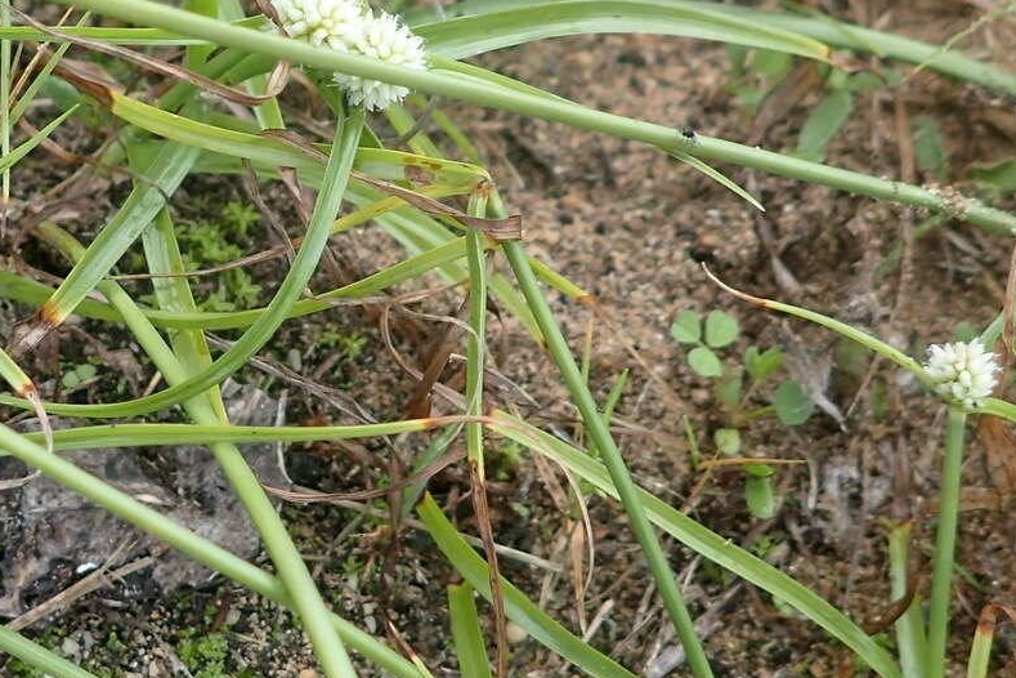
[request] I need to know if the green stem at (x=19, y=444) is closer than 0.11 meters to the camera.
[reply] No.
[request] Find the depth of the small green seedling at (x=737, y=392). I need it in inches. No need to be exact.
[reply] 9 inches.
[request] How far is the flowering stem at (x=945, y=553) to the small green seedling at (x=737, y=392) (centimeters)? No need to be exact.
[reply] 4 centimeters.
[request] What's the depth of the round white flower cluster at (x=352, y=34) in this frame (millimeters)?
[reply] 183 millimeters.
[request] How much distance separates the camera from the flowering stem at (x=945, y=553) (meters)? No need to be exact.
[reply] 0.20 meters.
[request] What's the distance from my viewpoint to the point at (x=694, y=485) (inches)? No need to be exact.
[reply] 9 inches.
